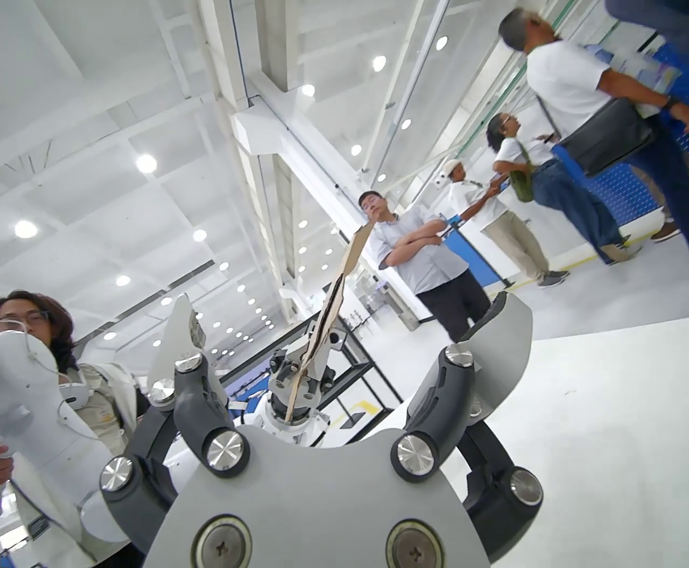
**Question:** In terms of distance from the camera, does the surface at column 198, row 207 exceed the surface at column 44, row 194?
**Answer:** yes

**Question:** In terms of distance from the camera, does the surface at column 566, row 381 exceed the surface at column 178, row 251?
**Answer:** no

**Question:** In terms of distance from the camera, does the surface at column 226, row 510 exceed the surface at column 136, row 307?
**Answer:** no

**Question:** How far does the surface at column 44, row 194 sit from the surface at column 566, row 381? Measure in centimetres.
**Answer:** 378 cm

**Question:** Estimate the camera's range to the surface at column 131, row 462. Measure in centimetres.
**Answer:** 7 cm

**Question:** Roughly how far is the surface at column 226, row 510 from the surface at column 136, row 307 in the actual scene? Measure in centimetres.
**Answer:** 506 cm

